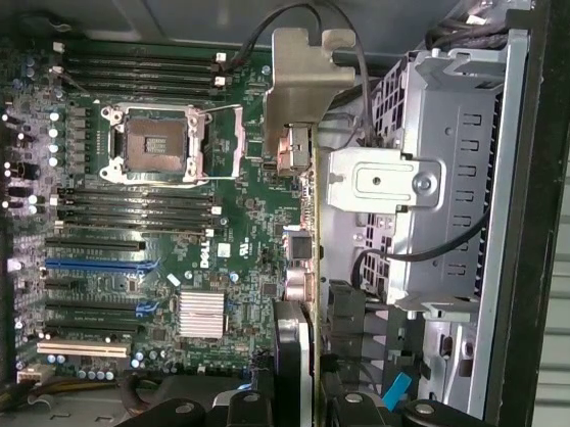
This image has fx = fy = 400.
- Going sideways from the left border of the picture to the gpu, would the path cross the metal drive cage's horizontal position?
- no
- If the gpu started tipping sideways toward the metal drive cage, which side of the gpu, right or left as the camera sees it, would need a brace?
- right
- Would the gpu take up more of the picture if it were relocated to the metal drive cage's position?
- no
- Moving straight at a fixed speed, which of the gpu or the metal drive cage would take the camera more seconds to touch?
- the metal drive cage
- Would a line sliding down from the top of the photo reach the gpu before the metal drive cage?
- no
- Going from the top of the image toward the bottom, which do you get to later: the metal drive cage or the gpu?
- the gpu
